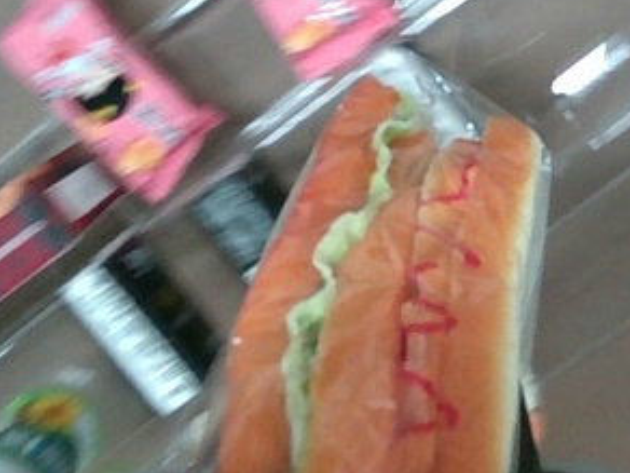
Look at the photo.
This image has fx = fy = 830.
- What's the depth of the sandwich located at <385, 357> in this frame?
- around 5.3 in
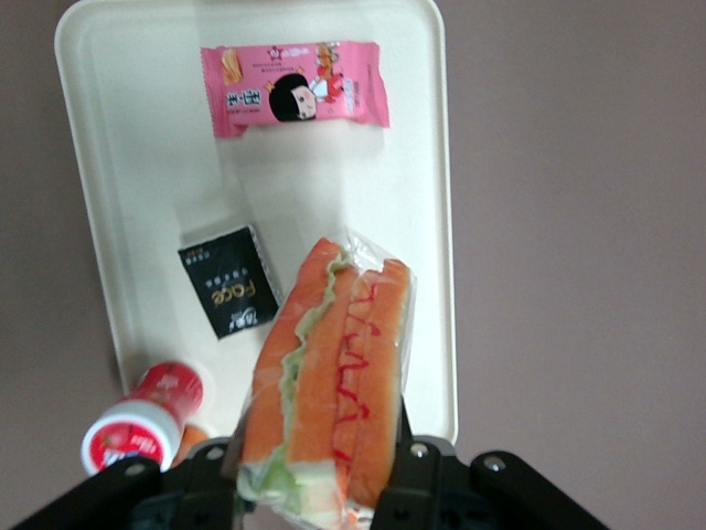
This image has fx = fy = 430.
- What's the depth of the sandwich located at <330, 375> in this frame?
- around 5.4 in
